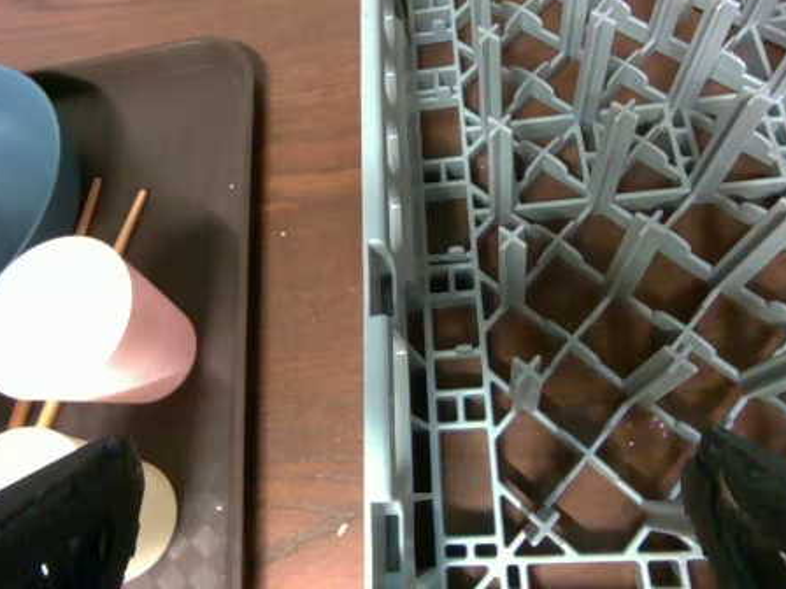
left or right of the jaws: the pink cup left
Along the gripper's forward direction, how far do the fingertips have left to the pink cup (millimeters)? 141
